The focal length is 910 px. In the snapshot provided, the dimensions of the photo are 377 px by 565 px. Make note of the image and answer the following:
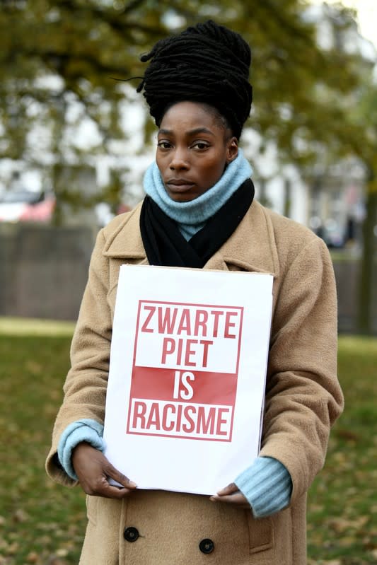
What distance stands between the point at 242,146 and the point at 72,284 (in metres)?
9.90

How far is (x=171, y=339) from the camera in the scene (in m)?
2.35

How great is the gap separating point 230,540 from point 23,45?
397 inches

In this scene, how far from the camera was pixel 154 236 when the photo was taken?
2.47 m

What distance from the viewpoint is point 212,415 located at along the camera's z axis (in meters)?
2.31

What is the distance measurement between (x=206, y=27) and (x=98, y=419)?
1099 millimetres

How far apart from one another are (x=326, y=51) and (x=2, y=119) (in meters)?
4.75

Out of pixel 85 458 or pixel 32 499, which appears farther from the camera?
pixel 32 499

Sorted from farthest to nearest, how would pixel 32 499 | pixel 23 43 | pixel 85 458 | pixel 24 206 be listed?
pixel 24 206 > pixel 23 43 > pixel 32 499 > pixel 85 458

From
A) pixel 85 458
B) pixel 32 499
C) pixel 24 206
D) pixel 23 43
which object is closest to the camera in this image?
pixel 85 458

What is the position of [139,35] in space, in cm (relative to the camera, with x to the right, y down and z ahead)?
(-71, -360, 1323)

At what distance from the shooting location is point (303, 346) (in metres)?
2.39

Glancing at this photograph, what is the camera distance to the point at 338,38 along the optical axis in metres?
14.6

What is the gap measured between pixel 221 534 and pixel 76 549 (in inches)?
140

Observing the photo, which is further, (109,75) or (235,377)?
(109,75)

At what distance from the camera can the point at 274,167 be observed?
1602 cm

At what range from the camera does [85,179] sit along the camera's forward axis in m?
15.1

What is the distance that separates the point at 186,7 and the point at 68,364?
17.1ft

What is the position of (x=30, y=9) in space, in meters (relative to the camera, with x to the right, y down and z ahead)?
(-2.04, -3.52, 11.73)

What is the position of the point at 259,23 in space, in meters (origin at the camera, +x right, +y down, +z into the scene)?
(0.94, -3.46, 12.14)

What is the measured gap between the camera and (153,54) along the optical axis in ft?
8.31

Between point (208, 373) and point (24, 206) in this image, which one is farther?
point (24, 206)

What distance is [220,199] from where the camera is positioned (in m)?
2.46
